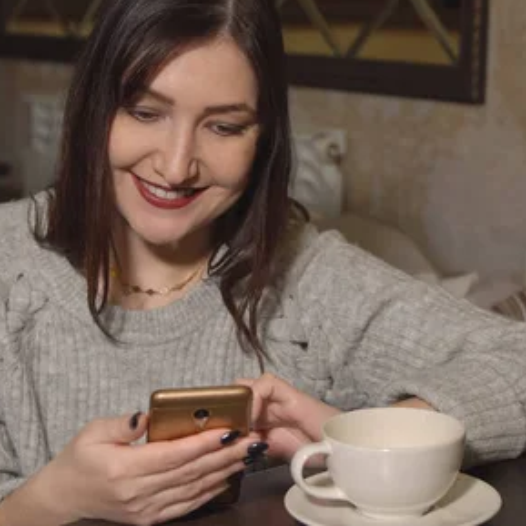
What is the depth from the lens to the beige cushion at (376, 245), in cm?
247.7
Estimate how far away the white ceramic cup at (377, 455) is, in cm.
87.6
